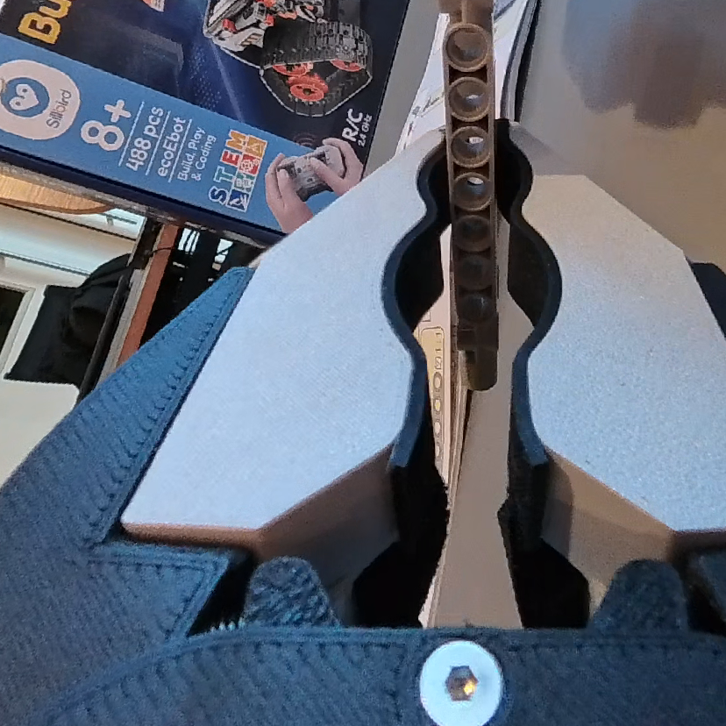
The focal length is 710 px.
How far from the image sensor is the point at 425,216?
0.103 m

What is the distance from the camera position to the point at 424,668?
58 mm

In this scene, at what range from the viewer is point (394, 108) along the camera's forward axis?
449 millimetres

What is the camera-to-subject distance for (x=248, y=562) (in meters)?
0.072
